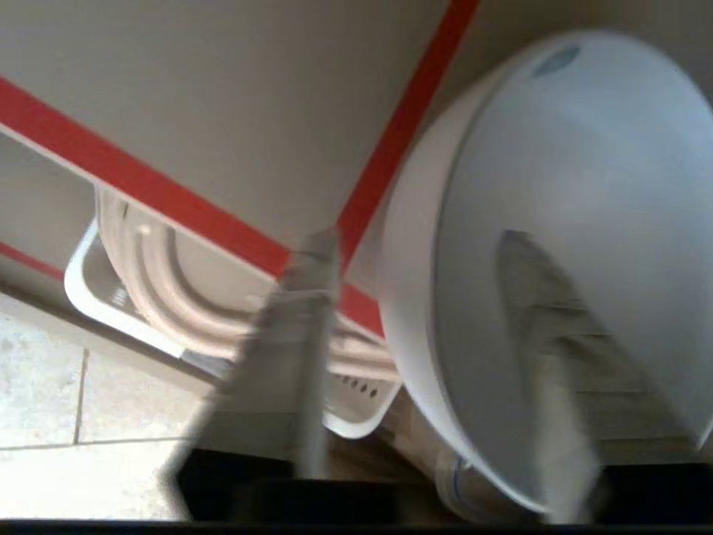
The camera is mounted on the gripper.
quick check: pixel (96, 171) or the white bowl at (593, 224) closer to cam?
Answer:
Pixel (96, 171).
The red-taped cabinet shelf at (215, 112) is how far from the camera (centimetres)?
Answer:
12.9 centimetres.
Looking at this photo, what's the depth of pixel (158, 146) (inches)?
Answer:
4.9 inches.
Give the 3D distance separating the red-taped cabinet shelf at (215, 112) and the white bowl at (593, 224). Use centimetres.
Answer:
11.5 centimetres.
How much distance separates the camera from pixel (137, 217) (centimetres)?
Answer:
21.7 centimetres.
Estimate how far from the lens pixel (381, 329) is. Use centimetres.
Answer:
15.4 centimetres.
